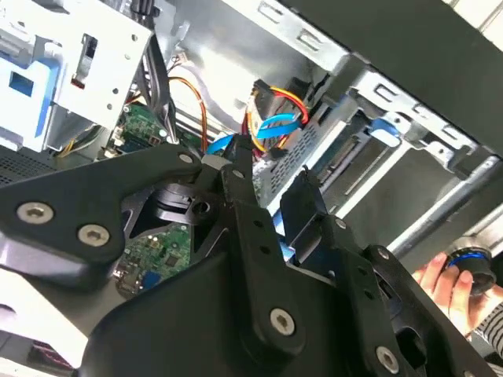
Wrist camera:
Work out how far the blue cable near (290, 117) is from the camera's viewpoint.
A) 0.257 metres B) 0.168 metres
A
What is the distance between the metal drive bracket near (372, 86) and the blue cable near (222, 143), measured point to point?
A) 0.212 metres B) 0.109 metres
B
